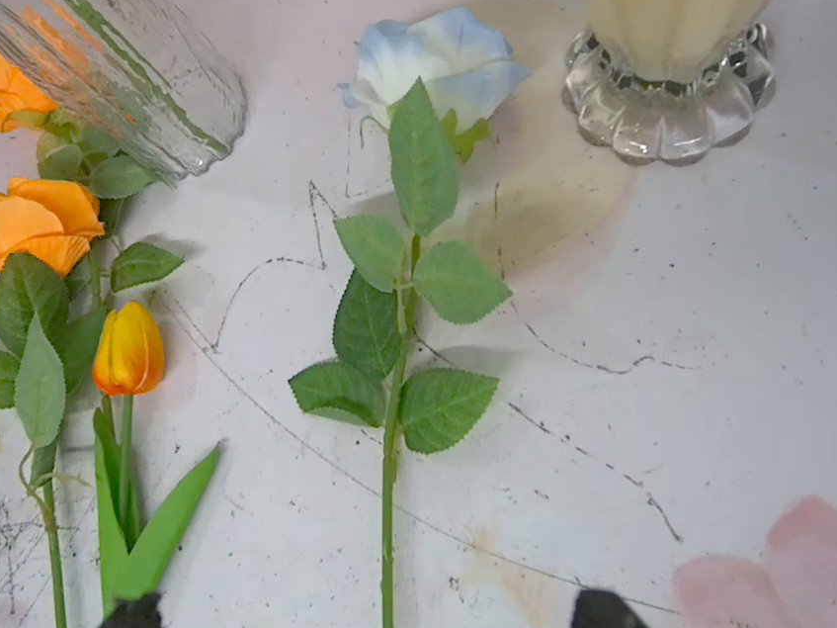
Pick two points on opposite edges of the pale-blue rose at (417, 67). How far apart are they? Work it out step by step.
Physical span: about 7.8 cm
Opposite edges: (357, 64), (527, 75)
Span in pixels = sqrt((527 - 357)^2 + (75 - 64)^2) = 170 px
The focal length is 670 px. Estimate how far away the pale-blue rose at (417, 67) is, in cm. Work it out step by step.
Depth = focal length * physical span / span in pixels = 670 * 7.8 / 170 = 30.7 cm
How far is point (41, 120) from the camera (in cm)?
42.5
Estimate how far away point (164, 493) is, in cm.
34.0
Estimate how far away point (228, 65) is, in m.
0.422
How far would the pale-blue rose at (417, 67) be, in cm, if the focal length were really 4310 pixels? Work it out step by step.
Depth = focal length * physical span / span in pixels = 4310 * 7.8 / 170 = 197.8 cm
